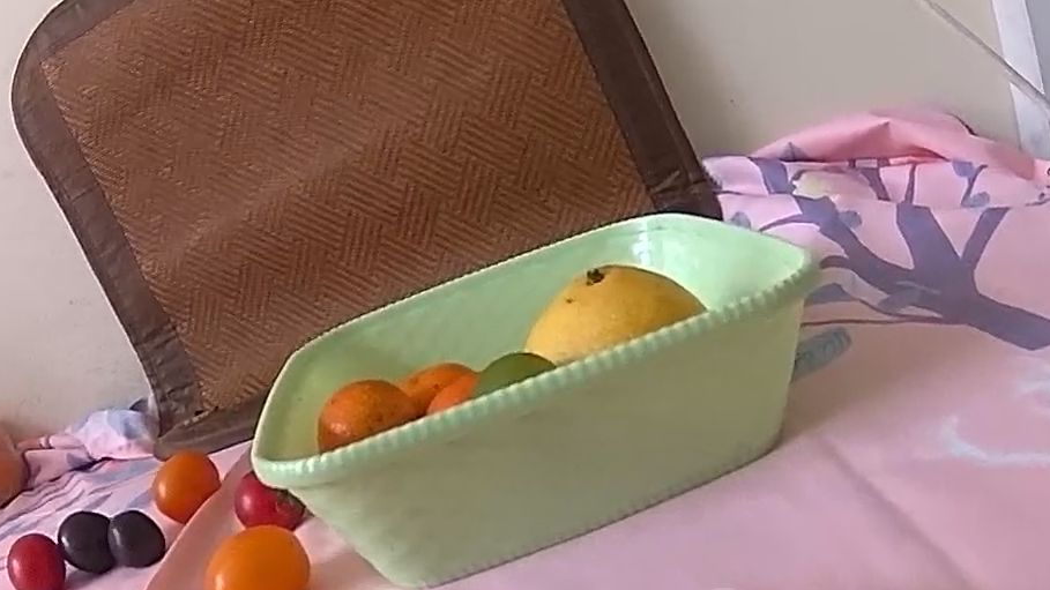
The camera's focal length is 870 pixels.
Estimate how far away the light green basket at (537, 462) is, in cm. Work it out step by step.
Actual size ≈ 14.4 cm
Opposite edges: (291, 490), (801, 303)
Size in pixels = √((801 − 291)² + (490 − 303)²) = 543 px
Depth = focal length × actual size / size in pixels = 870 × 14.4 / 543 = 23.1 cm
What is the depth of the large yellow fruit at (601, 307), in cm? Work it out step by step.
Actual size ≈ 4.7 cm
Opposite edges: (527, 336), (673, 280)
Size in pixels = √((673 − 527)² + (336 − 280)²) = 156 px
Depth = focal length × actual size / size in pixels = 870 × 4.7 / 156 = 26.2 cm
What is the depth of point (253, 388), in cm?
53.6
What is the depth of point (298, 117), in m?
0.494
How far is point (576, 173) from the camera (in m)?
0.507
